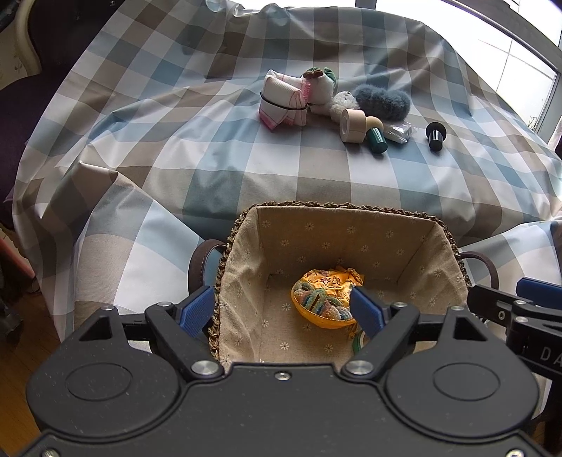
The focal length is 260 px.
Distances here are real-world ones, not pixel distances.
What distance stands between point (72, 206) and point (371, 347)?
13.82 inches

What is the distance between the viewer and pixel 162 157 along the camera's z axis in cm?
30.9

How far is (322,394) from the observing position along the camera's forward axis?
49 mm

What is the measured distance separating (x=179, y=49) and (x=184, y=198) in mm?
470

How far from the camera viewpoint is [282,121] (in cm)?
34.9

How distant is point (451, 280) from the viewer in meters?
0.225

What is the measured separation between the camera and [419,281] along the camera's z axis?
0.274 meters

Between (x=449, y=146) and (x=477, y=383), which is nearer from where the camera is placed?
(x=477, y=383)

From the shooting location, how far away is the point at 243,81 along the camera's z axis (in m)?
0.510

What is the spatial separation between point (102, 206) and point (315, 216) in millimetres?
221

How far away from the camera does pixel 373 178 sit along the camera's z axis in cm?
30.1

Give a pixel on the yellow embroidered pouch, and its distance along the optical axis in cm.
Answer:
(325, 297), 24.3 cm

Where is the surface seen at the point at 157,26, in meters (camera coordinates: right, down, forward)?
(-0.300, -0.482, 0.431)

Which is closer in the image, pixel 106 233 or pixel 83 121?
pixel 106 233

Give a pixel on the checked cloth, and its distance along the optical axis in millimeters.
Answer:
(316,169), 305 millimeters

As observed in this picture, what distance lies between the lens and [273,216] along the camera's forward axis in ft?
0.878

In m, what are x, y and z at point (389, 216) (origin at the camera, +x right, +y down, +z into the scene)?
(0.115, -0.013, 0.268)

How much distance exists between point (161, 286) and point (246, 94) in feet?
1.250

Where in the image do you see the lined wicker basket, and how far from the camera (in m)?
(337, 225), 0.276 m

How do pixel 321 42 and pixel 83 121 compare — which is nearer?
pixel 83 121
